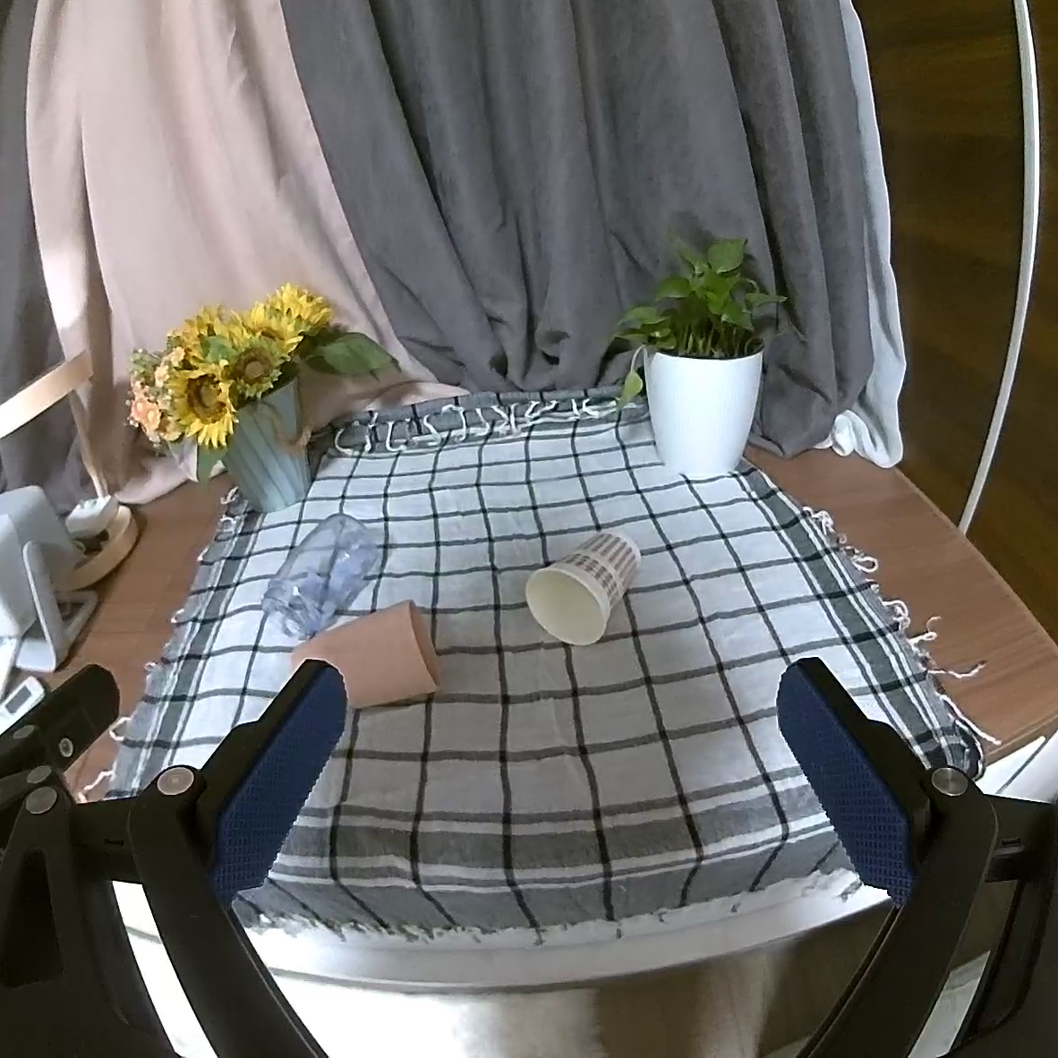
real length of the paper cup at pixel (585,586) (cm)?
approx. 10.4 centimetres
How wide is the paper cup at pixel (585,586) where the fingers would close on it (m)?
approx. 0.066 metres
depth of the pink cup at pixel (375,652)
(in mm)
approx. 383 millimetres
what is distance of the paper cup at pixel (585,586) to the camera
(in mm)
approx. 426 millimetres
